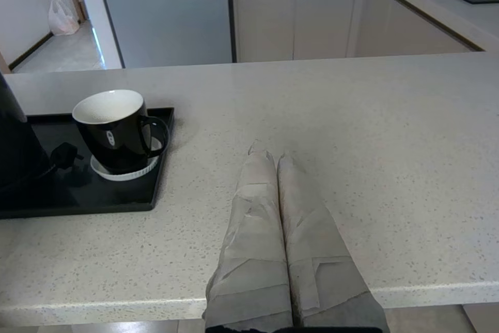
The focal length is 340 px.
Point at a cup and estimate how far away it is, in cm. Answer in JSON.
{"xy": [104, 127], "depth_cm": 39.7}
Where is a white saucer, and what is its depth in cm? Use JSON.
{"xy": [127, 176], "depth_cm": 44.3}
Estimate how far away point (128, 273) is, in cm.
34.6
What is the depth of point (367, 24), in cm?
163.8
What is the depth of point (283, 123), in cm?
53.6
